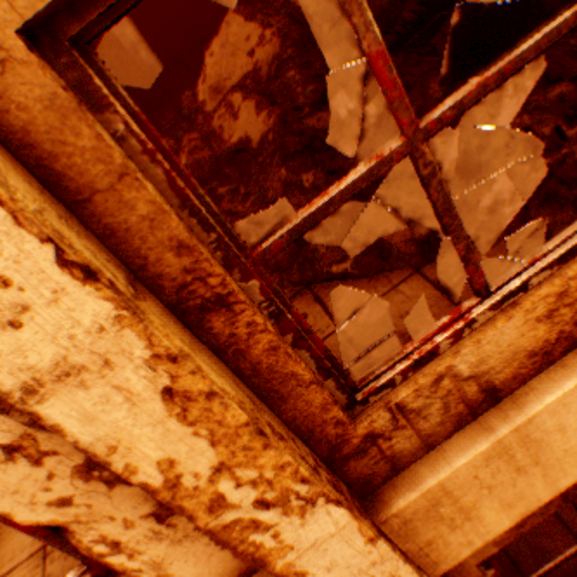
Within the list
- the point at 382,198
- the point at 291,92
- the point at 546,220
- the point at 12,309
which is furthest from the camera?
the point at 291,92

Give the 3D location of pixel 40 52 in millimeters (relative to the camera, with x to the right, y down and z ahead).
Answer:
(-533, -498, 1292)

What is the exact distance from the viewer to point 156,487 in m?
1.61

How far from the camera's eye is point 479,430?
7.17ft

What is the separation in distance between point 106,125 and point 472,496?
197 cm

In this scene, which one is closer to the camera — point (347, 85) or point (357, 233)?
point (357, 233)

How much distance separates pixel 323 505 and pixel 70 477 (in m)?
0.85

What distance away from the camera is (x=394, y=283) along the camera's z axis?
3.23 meters

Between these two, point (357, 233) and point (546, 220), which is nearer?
point (546, 220)

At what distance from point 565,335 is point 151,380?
1634 mm

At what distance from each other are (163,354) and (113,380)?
142 millimetres

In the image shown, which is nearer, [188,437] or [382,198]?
[188,437]

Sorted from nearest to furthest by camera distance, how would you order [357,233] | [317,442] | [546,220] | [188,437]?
[188,437]
[317,442]
[546,220]
[357,233]

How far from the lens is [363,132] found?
4067 mm

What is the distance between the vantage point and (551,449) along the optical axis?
2.29m

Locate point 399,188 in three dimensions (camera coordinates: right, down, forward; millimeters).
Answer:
(641, -553, 3244)

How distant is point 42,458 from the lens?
5.51ft

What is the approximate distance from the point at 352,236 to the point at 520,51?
1865 millimetres

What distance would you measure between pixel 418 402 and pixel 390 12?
3.26 meters

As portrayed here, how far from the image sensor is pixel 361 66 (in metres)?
3.89

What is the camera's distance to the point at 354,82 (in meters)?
3.98

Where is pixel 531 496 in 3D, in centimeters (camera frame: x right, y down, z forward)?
(112, 96, 241)

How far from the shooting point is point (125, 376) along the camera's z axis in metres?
1.41
